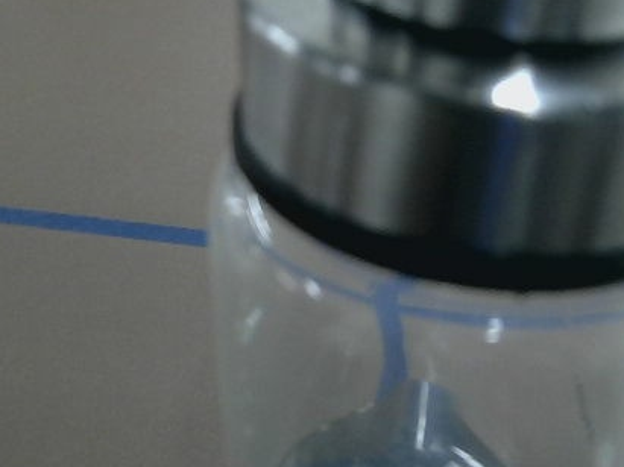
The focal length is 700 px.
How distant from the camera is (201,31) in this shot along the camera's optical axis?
0.443 metres

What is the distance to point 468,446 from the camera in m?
0.218

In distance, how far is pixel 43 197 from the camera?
30.6 centimetres

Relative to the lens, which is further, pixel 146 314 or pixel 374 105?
pixel 374 105

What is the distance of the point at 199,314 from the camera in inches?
10.13

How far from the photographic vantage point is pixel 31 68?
1.292 ft

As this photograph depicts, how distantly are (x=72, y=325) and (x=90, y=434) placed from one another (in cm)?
4.7

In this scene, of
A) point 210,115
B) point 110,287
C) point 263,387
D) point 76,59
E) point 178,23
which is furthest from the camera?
point 178,23

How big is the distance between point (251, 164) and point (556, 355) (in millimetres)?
166

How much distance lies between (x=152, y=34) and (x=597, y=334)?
0.316 meters

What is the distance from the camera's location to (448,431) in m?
0.222

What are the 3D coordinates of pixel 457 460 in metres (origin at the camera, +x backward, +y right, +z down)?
(-0.215, 0.045, 0.069)

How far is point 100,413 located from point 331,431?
0.072 metres

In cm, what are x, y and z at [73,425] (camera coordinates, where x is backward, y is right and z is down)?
(-22.1, -7.2, 5.8)

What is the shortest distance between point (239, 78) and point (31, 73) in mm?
113

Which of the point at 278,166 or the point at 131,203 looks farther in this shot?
the point at 278,166

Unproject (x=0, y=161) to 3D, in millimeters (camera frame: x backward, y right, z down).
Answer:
(-325, -140, -33)

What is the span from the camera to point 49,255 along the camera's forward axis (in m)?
0.279

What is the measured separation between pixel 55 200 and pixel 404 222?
14.9 centimetres

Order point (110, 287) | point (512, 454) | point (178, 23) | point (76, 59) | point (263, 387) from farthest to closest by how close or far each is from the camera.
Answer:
point (178, 23), point (76, 59), point (110, 287), point (263, 387), point (512, 454)

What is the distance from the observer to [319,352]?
0.249 m

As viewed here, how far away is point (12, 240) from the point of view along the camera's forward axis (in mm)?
285

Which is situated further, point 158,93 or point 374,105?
point 158,93
